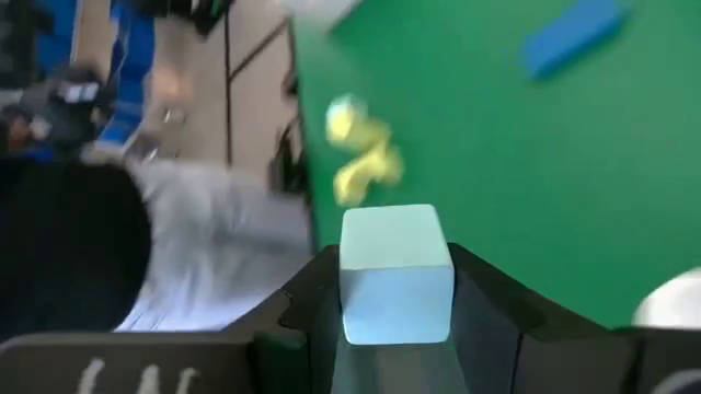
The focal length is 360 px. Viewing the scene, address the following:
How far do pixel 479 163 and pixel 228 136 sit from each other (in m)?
2.38

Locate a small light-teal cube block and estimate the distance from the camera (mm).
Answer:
(395, 273), 90 mm

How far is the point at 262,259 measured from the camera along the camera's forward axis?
2.354ft

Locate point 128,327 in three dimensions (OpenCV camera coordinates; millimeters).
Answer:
(-340, 196, 532)

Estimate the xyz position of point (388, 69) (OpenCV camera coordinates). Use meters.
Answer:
(0.038, -0.138, 0.374)

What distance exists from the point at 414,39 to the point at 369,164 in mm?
137

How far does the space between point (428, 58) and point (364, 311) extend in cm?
30.4

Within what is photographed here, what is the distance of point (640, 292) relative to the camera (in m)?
0.21

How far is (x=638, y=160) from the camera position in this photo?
222 millimetres

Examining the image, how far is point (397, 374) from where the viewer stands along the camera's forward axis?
32.2 cm

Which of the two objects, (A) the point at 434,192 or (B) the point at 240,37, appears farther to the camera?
(B) the point at 240,37

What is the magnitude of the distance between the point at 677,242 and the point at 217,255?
2.070 feet

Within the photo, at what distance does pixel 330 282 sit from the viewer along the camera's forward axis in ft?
0.26

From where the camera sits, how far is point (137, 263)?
1.782ft

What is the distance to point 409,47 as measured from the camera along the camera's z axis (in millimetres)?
358

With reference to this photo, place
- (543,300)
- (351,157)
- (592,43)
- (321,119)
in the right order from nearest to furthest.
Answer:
(543,300), (592,43), (351,157), (321,119)

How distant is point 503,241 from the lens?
0.896 feet

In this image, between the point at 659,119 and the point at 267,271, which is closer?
the point at 659,119
